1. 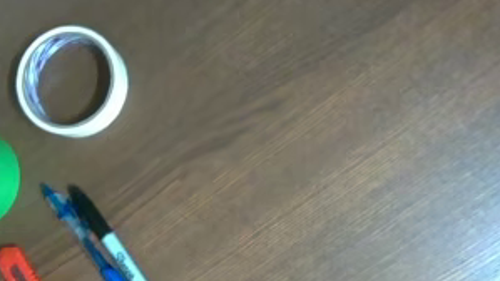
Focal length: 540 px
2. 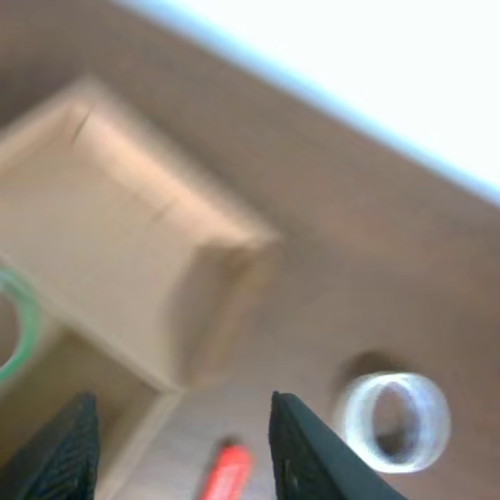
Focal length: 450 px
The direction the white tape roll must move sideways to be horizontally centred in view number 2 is left.
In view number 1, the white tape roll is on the left.
